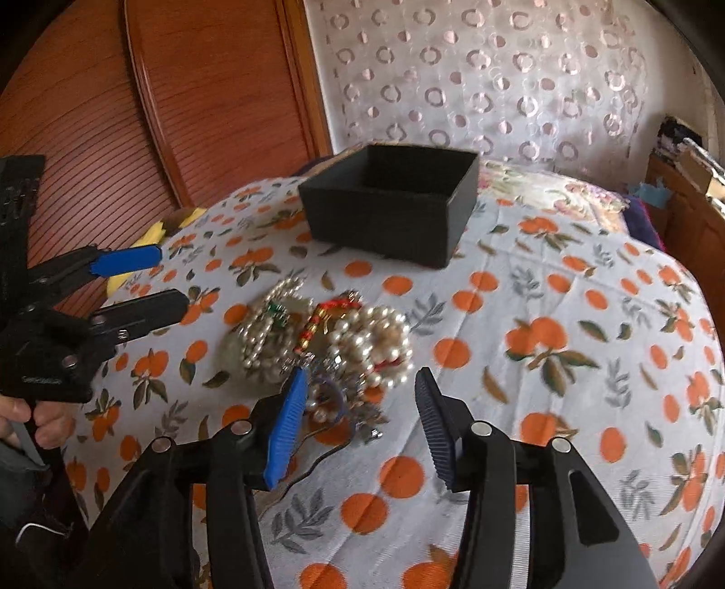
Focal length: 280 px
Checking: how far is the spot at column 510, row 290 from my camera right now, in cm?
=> It's 17.6 centimeters away.
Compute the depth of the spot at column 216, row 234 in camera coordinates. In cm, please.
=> Close to 31.3 centimeters.
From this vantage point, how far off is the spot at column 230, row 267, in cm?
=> The depth is 25.1 centimeters.
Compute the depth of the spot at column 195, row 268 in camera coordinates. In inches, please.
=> About 10.4 inches from the camera.
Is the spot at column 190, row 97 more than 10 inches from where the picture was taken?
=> yes
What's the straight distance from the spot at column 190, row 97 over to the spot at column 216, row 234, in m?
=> About 0.742 meters, straight-line.
